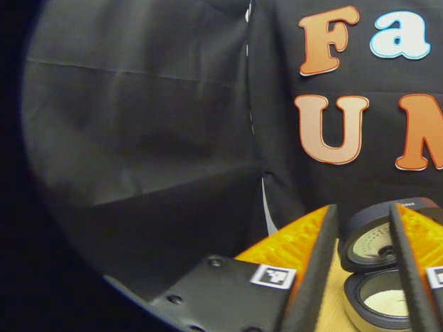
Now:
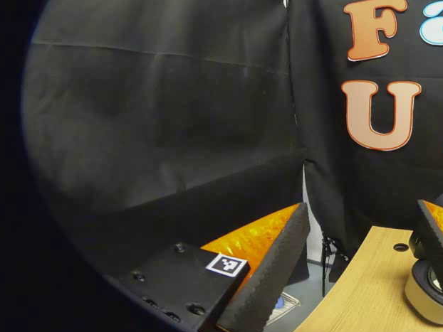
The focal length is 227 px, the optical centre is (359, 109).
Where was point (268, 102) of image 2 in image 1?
[224, 115]
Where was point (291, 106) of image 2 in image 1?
[248, 119]
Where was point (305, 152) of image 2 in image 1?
[262, 164]
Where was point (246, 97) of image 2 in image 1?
[200, 110]
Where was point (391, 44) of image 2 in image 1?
[341, 58]
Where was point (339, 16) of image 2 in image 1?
[294, 30]
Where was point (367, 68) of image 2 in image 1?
[319, 82]
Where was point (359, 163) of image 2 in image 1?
[315, 175]
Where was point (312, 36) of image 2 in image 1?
[269, 50]
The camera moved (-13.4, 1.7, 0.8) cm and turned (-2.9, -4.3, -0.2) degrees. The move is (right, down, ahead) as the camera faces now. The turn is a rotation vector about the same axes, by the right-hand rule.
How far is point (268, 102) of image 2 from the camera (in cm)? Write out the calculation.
Same point in image 1: (224, 115)
Lens distortion: too large to triangulate
Depth by eye ~ 85.8 cm
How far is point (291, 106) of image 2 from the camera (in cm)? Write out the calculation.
Same point in image 1: (248, 119)
Lens distortion: too large to triangulate
Depth by eye ~ 101.3 cm
